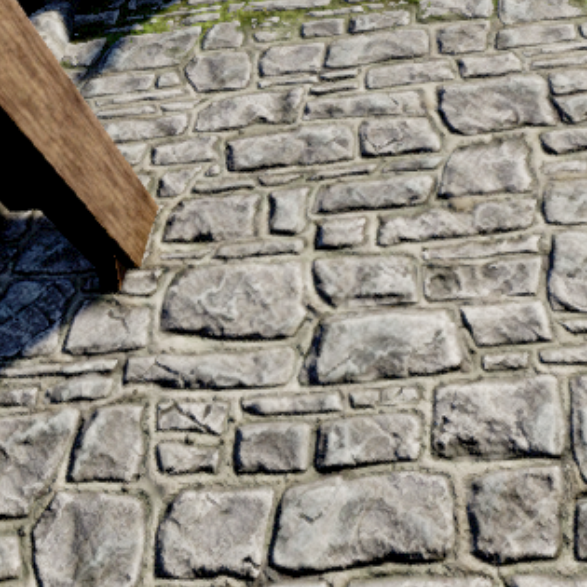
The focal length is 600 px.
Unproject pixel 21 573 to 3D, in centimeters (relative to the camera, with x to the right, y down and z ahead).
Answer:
(-127, 131, 328)

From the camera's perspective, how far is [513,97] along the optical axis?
4066 mm

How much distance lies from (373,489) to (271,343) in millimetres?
1005

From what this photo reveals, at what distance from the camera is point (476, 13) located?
4643 millimetres

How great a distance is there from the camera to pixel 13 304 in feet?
13.7

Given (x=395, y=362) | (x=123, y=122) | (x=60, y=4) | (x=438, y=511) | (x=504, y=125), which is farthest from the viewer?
(x=60, y=4)

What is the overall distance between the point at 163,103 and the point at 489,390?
3.46 meters

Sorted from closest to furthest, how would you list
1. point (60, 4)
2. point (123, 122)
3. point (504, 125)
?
1. point (504, 125)
2. point (123, 122)
3. point (60, 4)

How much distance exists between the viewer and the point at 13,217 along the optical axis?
462cm

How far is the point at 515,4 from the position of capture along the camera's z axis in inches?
181

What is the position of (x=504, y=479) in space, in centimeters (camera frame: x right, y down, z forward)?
(102, 88, 286)

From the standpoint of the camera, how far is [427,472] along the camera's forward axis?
9.76 ft

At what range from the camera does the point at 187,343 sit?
370 cm

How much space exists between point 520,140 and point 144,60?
3362 mm

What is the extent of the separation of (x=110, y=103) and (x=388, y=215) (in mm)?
2692

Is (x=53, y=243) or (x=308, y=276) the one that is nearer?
(x=308, y=276)

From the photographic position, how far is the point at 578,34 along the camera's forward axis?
4.24 m

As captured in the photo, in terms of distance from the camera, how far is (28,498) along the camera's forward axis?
347 centimetres

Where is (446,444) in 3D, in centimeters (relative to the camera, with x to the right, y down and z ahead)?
(78, 75, 301)

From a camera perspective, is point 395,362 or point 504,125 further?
point 504,125

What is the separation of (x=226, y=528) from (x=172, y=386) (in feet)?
2.78

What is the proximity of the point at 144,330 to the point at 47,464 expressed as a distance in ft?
2.75

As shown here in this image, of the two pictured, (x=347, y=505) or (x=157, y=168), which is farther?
(x=157, y=168)
